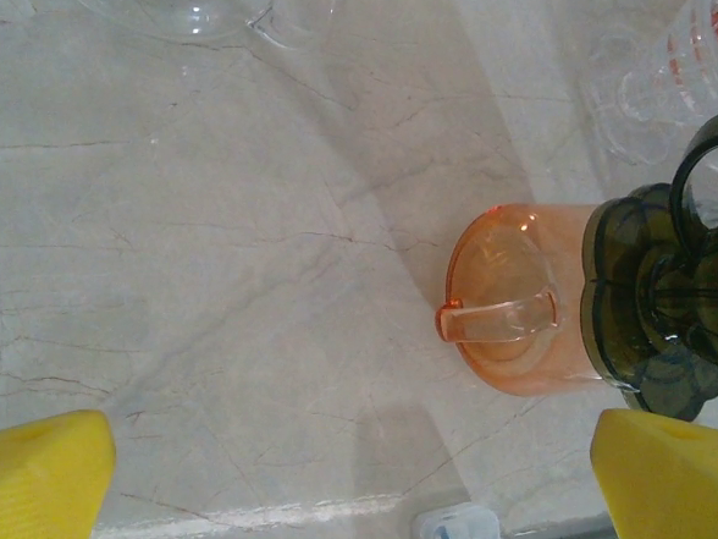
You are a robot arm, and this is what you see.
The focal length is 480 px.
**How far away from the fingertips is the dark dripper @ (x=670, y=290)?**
The gap is 13.5cm.

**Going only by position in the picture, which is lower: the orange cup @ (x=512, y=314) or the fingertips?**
In the picture, the fingertips appear lower than the orange cup @ (x=512, y=314).

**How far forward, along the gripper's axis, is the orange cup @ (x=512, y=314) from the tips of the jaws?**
The orange cup @ (x=512, y=314) is 8.8cm ahead.

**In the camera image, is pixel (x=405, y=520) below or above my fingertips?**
Pixel (x=405, y=520) appears below the fingertips in the camera image.

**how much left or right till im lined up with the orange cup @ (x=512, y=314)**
I'd say 6.3cm to the right.

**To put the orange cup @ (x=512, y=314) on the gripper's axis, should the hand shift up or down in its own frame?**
The gripper should go down.

